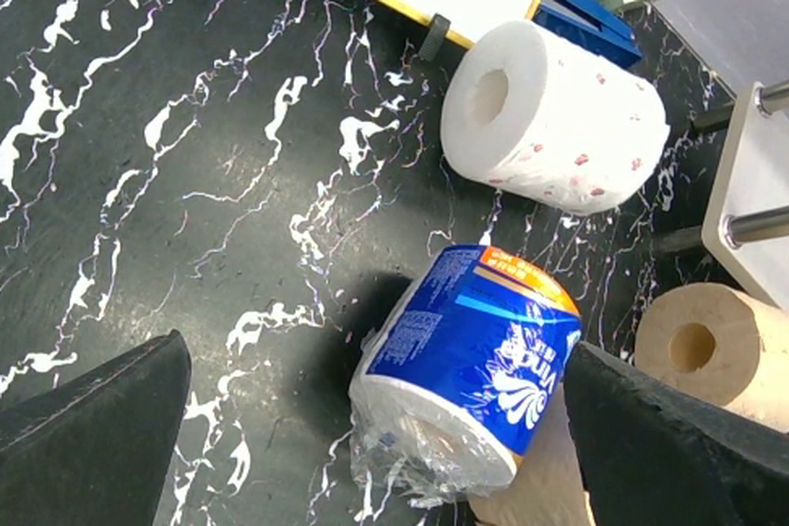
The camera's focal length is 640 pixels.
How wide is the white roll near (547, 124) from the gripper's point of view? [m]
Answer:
It's about 0.100 metres across.
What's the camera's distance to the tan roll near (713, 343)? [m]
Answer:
About 0.496 metres from the camera.
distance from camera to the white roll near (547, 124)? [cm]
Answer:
Its depth is about 38.9 centimetres.
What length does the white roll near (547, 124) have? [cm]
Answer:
Maybe 15.3 centimetres.
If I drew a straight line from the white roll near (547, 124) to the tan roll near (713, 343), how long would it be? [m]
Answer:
Straight line: 0.241 metres.
